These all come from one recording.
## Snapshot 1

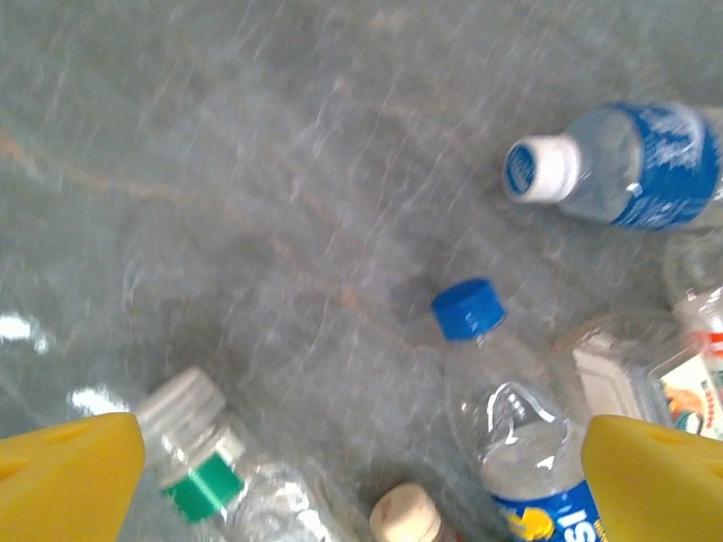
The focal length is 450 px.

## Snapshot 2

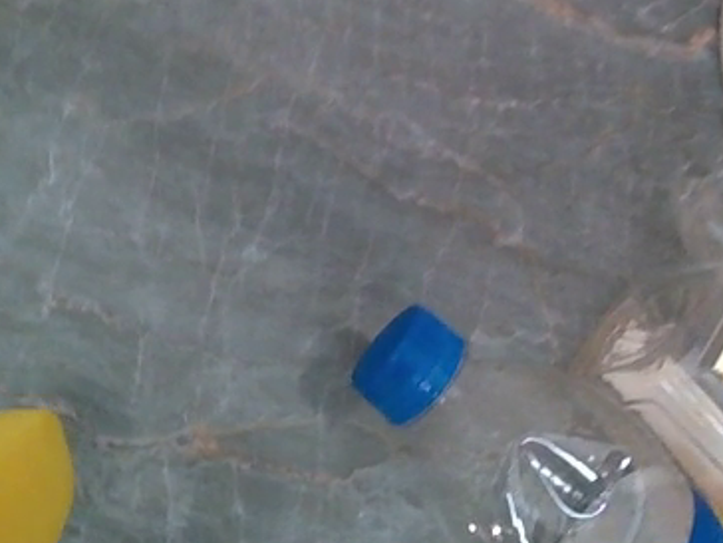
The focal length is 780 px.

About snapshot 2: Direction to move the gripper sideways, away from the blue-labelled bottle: left.
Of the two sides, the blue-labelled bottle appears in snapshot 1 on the right.
